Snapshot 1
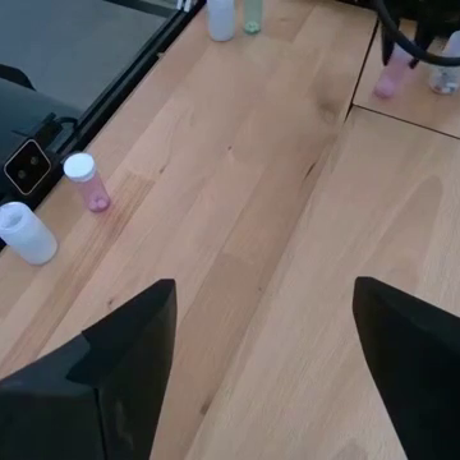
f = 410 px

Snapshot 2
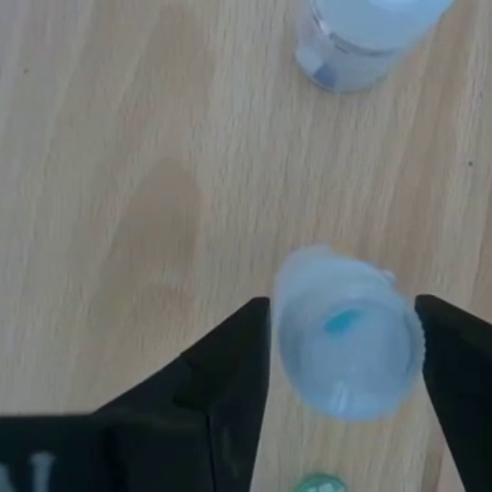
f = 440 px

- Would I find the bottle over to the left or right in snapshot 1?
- left
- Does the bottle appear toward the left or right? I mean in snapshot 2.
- right
